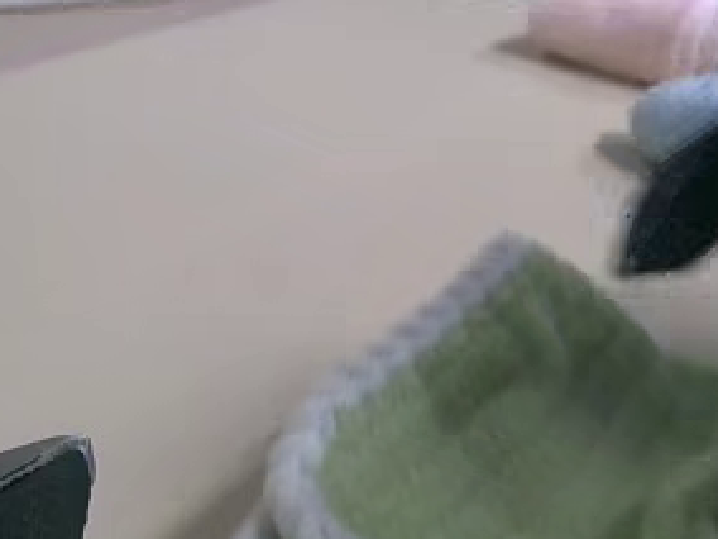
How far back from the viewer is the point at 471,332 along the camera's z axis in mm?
259

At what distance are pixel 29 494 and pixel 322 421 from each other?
0.14 metres

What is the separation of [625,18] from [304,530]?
51.7cm

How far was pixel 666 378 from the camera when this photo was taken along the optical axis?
0.27 m

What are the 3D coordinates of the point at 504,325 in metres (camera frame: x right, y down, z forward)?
(0.039, 0.015, 0.264)

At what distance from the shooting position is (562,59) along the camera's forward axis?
67.2cm

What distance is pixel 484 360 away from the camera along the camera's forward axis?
0.841 ft

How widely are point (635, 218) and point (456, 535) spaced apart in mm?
80

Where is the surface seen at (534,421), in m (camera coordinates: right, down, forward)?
(0.045, 0.039, 0.250)

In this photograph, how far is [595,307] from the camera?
0.908ft

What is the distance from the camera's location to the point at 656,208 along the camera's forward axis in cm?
22.4

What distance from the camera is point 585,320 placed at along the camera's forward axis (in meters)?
0.27

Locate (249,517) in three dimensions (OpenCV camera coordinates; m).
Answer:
(-0.026, 0.058, 0.228)

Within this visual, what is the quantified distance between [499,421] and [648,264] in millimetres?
55

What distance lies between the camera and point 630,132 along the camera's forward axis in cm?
54.2

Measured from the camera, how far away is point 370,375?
0.790 ft
